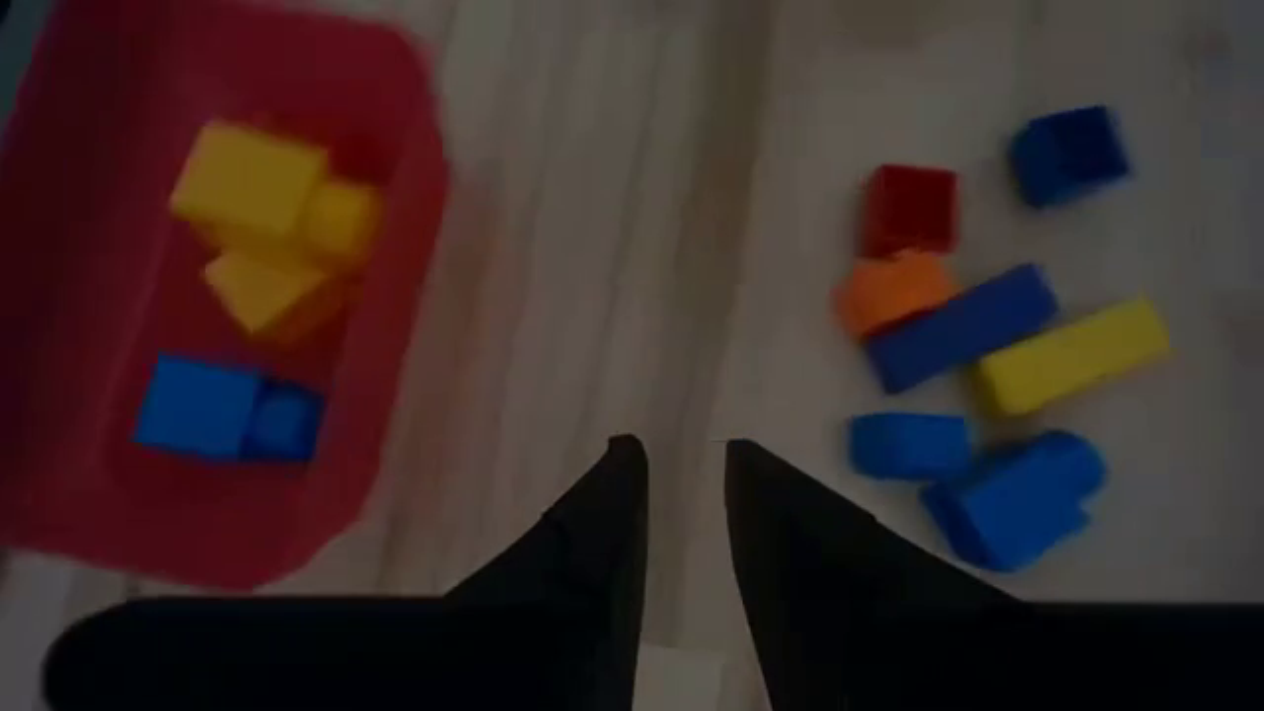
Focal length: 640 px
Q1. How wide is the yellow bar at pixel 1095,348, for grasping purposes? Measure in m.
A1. approx. 0.026 meters

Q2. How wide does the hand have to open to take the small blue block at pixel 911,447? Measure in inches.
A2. approx. 0.9 inches

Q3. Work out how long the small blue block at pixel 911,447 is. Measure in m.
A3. approx. 0.043 meters

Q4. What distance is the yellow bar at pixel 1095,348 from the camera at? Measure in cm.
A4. approx. 25.4 centimeters

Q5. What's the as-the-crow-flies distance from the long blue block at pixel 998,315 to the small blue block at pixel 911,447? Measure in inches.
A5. approx. 2.8 inches

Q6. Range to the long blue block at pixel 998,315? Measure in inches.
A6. approx. 10.0 inches

